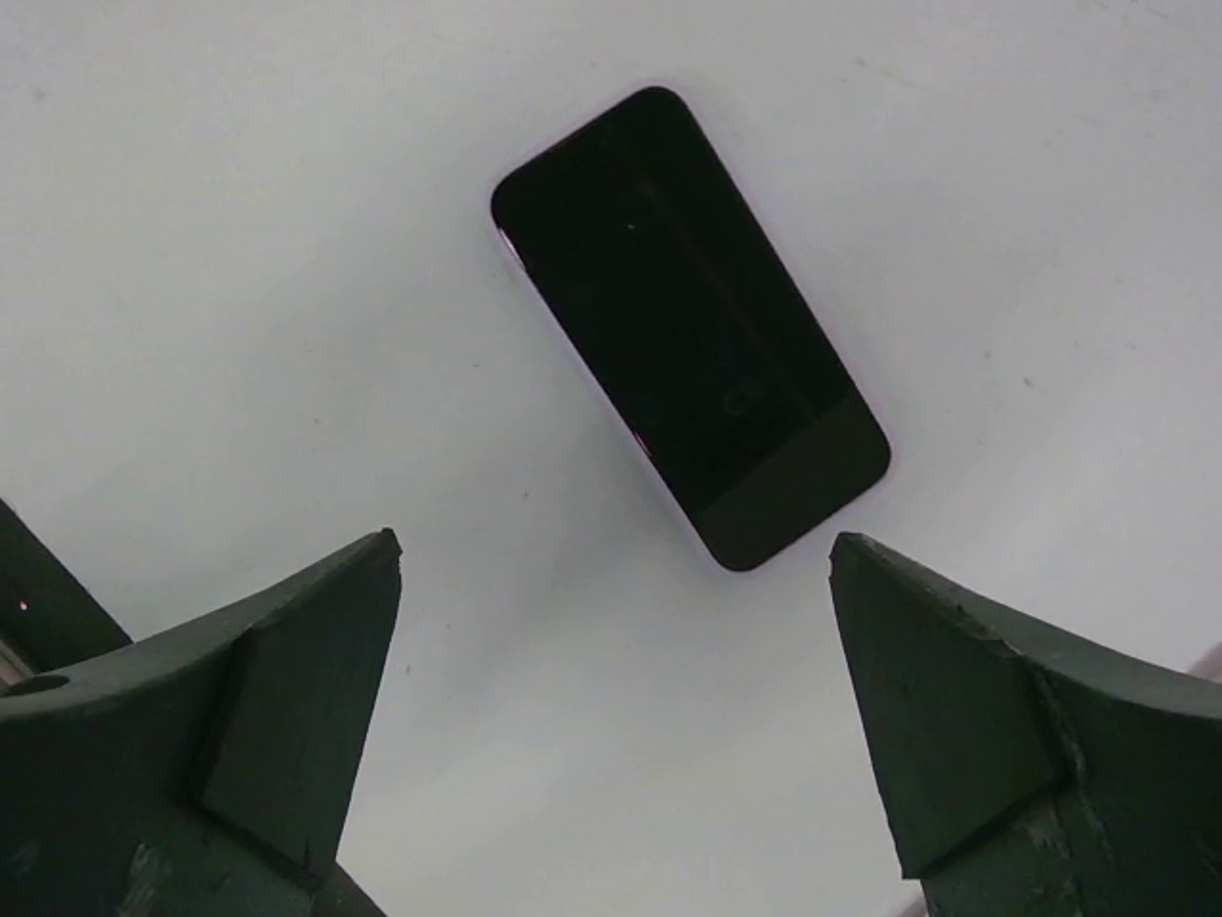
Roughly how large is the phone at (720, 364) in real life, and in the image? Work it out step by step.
True size ≈ 14.7 cm
Edge pixels: (571, 135), (822, 521)
Apparent size = √((822 − 571)² + (521 − 135)²) = 460 px
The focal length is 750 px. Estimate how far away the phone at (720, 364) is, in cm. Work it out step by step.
Depth = focal length × true size ÷ apparent size = 750 × 14.7 ÷ 460 = 24.0 cm
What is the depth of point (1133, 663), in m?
0.082
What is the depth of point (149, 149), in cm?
21.6
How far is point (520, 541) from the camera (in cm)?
24.1
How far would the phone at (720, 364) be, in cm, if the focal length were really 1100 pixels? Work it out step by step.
Depth = focal length × true size ÷ apparent size = 1100 × 14.7 ÷ 460 = 35.2 cm
